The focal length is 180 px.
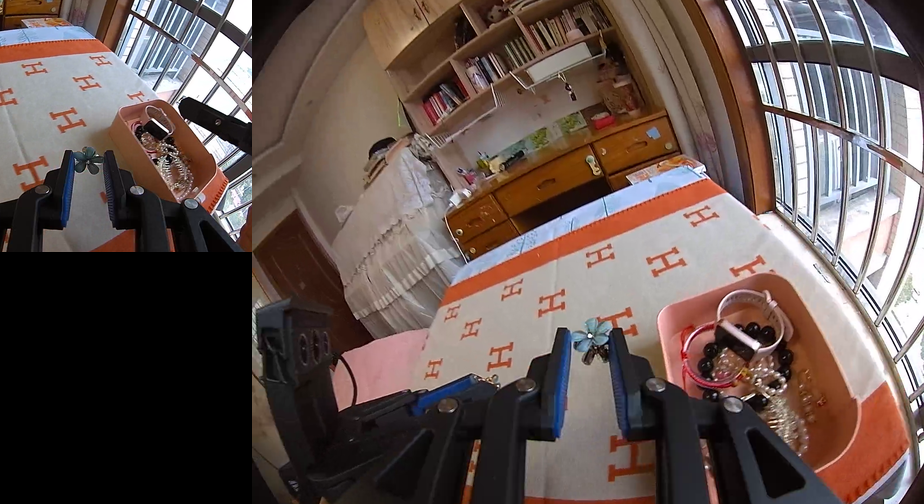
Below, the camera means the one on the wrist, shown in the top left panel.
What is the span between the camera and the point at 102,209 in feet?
0.696

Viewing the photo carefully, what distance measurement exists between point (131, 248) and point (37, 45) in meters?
0.469

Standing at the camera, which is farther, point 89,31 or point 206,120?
point 89,31

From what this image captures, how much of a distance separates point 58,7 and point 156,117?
93.7 cm

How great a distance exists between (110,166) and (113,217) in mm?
35

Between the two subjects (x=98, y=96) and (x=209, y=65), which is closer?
(x=98, y=96)

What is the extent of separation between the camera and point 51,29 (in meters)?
0.463

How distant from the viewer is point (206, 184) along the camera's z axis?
0.811 feet

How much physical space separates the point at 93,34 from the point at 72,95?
79.7 cm

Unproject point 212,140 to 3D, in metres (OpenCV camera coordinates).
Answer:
(0.370, 0.065, 0.695)

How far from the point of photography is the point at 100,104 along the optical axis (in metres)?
0.329

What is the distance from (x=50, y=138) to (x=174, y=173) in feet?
0.678

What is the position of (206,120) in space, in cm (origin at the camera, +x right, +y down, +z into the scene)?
(6.7, -0.3, 13.7)

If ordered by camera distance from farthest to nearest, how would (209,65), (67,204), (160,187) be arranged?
(209,65)
(160,187)
(67,204)

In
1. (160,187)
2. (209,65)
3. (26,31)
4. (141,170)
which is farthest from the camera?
(209,65)

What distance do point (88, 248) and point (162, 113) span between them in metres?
0.252

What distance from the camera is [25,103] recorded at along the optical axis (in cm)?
26.0

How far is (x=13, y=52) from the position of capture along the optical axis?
324 mm

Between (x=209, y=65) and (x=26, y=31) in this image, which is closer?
(x=26, y=31)

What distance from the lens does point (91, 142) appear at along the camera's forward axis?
0.269 m

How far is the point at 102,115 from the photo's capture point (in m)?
0.315

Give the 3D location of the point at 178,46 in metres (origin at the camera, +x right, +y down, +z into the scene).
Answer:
(0.235, -0.323, 0.687)

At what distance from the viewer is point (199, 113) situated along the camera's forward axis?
14.1cm
